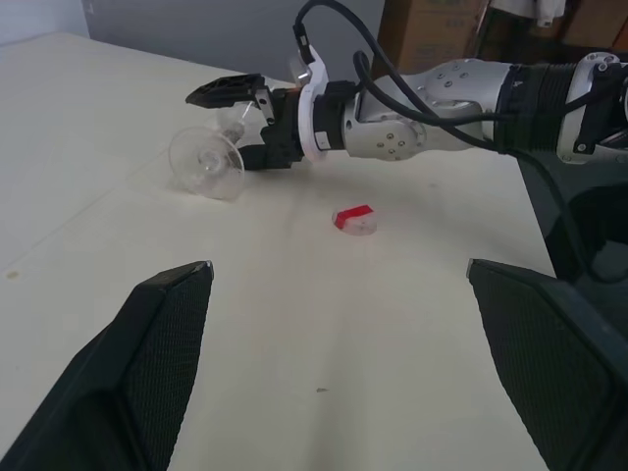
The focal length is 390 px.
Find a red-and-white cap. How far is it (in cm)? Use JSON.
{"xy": [353, 219], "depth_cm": 32.5}
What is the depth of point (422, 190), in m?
0.394
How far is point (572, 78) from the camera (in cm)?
25.3
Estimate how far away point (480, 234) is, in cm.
34.9
